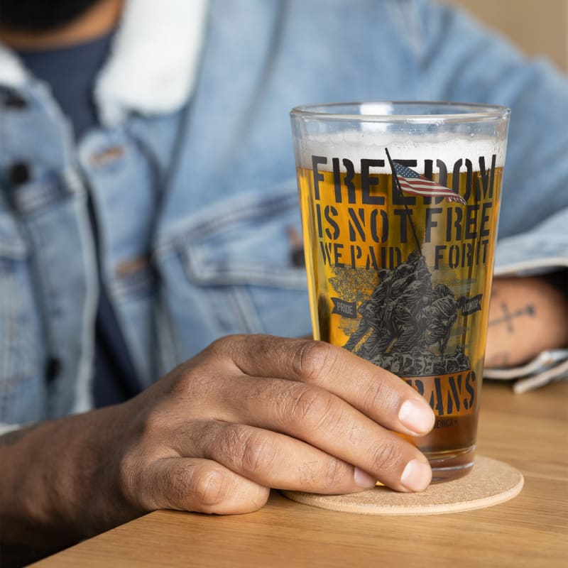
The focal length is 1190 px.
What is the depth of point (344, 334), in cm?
48.3
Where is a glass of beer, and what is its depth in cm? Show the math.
Pixel: (405, 246)
Edge pixels: (379, 104), (447, 476)
Size in pixels = √((447 - 379)² + (476 - 104)²) = 378 px
Physical size ≈ 15.0 cm
Depth = focal length · physical size / size in pixels = 1190 · 15.0 / 378 = 47.2 cm
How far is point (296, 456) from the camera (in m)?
0.465
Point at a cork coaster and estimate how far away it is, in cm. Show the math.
Pixel: (433, 498)
Edge pixels: (286, 496), (522, 483)
Size in pixels = √((522 - 286)² + (496 - 483)²) = 236 px
Physical size ≈ 9.3 cm
Depth = focal length · physical size / size in pixels = 1190 · 9.3 / 236 = 46.9 cm
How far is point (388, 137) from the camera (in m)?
0.460
